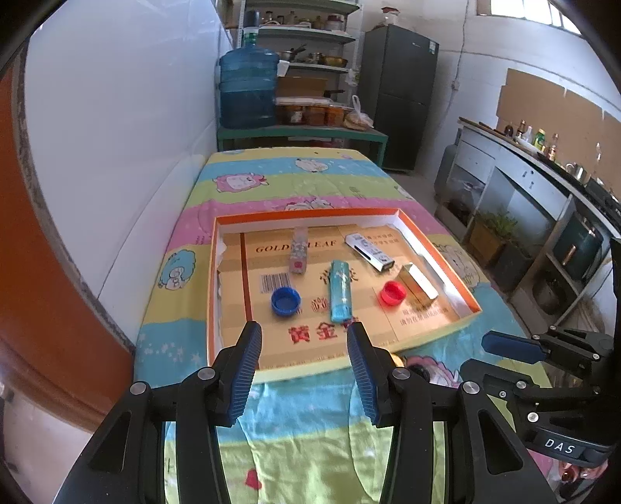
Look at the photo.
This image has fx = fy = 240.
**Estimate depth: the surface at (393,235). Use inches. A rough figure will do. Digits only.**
15

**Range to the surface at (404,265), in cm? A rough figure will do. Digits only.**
30

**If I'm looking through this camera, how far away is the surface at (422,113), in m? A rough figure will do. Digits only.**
1.73

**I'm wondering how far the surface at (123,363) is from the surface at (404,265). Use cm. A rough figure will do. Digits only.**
34

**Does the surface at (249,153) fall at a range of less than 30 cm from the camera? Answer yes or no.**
no

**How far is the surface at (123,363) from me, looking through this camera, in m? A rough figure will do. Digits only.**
0.17

